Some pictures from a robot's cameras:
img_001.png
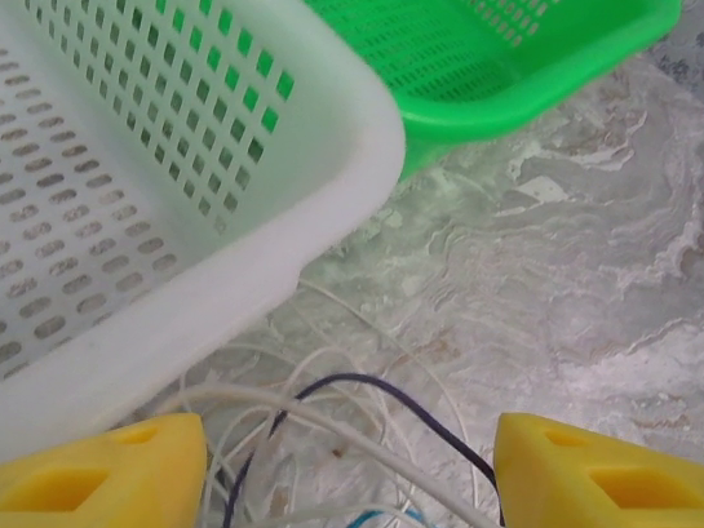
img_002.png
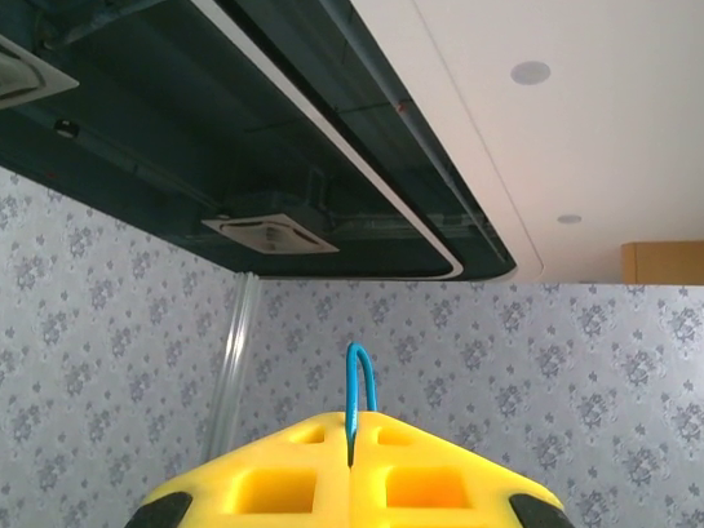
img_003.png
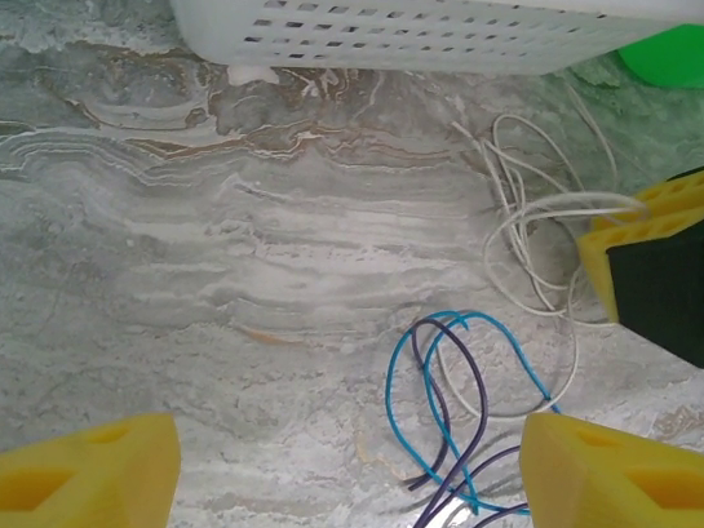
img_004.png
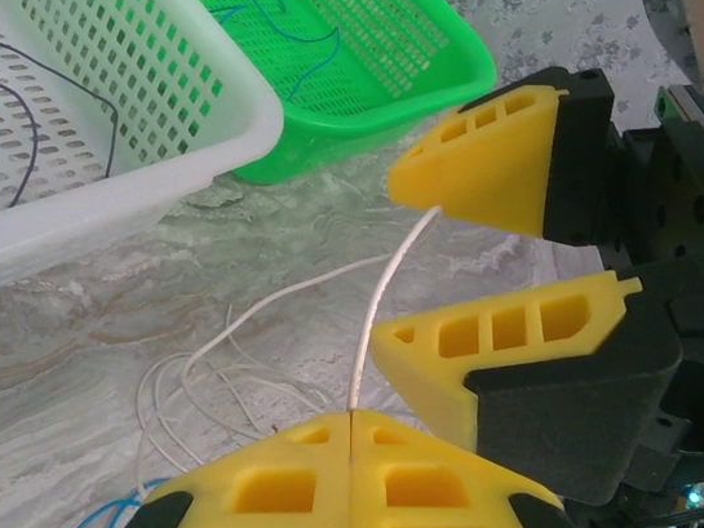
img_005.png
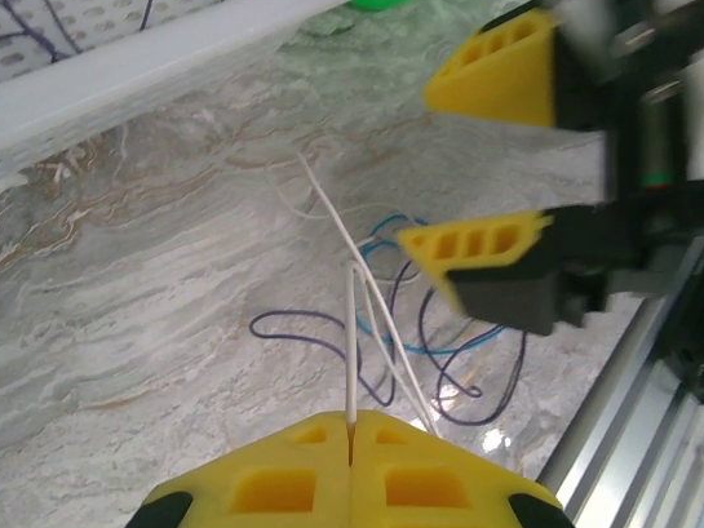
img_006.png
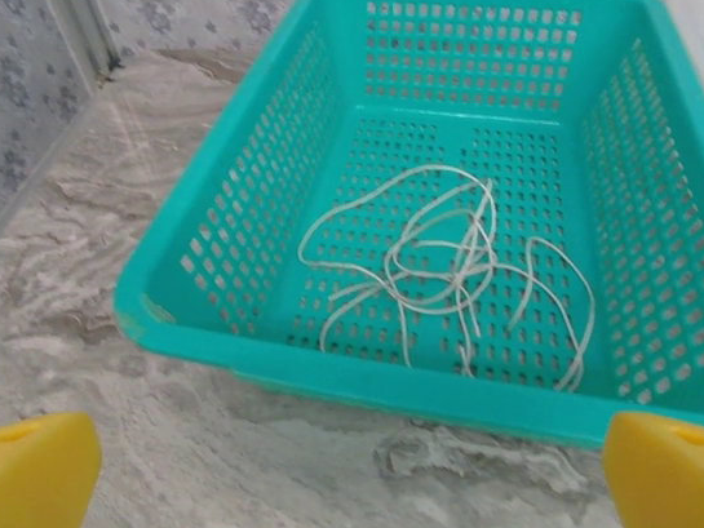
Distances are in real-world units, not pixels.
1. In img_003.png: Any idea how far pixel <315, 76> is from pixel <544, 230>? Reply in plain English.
About 0.133 meters apart.
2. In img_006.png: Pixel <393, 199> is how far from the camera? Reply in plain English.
0.377 meters.
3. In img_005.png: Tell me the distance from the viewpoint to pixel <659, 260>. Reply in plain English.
About 0.156 meters from the camera.
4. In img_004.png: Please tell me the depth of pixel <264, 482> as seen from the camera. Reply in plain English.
Depth: 0.073 meters.
